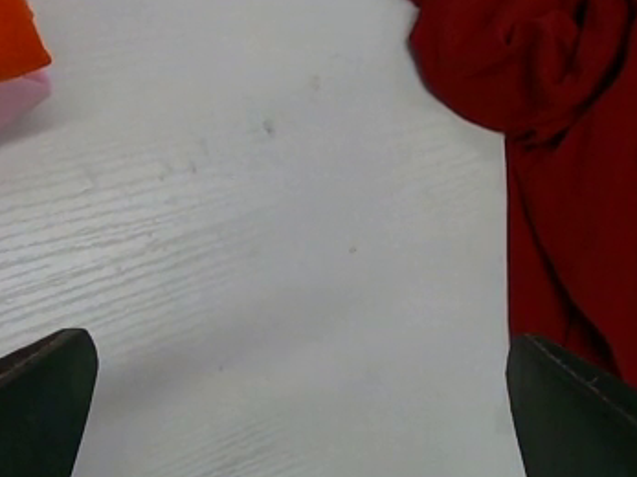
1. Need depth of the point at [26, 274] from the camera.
266 millimetres.
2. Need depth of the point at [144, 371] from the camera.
275 millimetres.
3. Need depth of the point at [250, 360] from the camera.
288 millimetres.
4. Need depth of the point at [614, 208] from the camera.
332 millimetres.
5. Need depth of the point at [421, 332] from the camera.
315 millimetres.
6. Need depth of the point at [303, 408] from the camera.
293 millimetres.
